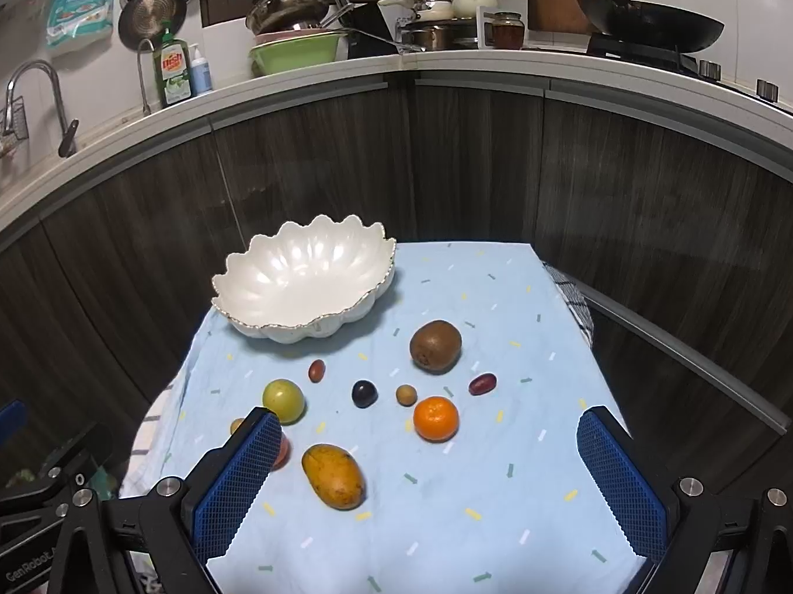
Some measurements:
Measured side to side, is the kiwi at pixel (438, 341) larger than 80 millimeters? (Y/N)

N

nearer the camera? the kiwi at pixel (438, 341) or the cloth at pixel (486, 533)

cloth

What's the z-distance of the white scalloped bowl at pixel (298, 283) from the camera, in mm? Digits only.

558

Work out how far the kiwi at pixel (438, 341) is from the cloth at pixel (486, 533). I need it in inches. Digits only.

8.3

